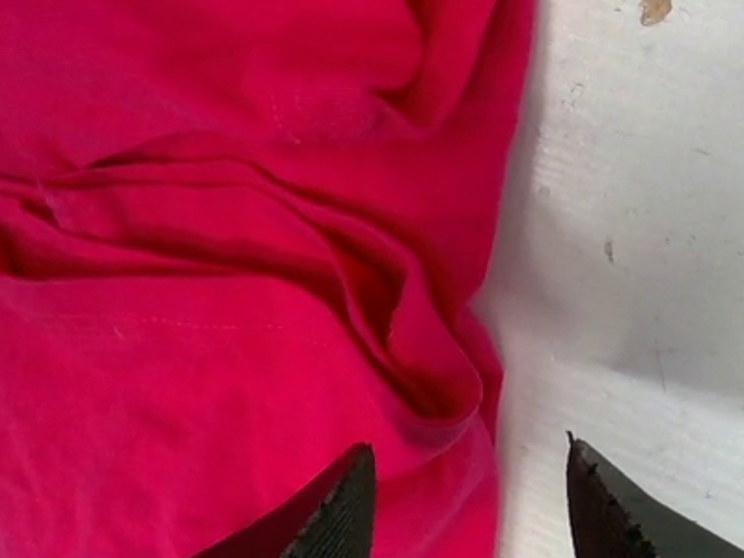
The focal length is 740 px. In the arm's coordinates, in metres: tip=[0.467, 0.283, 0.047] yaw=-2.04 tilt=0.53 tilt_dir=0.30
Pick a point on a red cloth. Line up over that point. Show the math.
Red cloth: pixel (288, 107)
Spot straight below the gripper: (527, 362)
Offset right in the picture ≈ -0.035 m
Offset up in the picture ≈ 0.063 m
Picture right, in the arm's axes = (cos(yaw), sin(yaw)) = (cos(-2.04), sin(-2.04)) = (-0.452, -0.892)
Picture up, in the arm's axes = (-sin(yaw), cos(yaw)) = (0.892, -0.452)
Move = offset right · picture right + offset up · picture up = -0.035 · (-0.452, -0.892) + 0.063 · (0.892, -0.452) = (0.072, 0.003) m
Target = tip + move = (0.467, 0.283) + (0.072, 0.003) = (0.539, 0.286) m
Length of the move = √(0.072² + 0.003²) = 0.072 m
Lined up before the move (within 0.02 m)? 0.072 ≥ 0.02, so no
